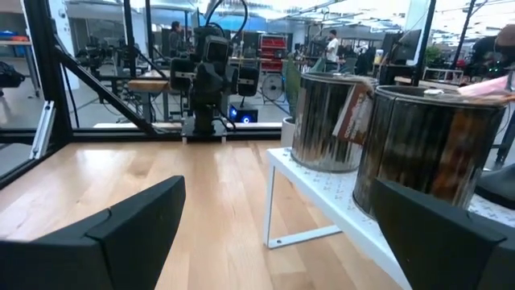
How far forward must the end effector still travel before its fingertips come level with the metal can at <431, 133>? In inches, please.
Roughly 2.0 inches ahead of the tips.

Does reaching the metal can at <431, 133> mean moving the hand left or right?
Right for the metal can at <431, 133>.

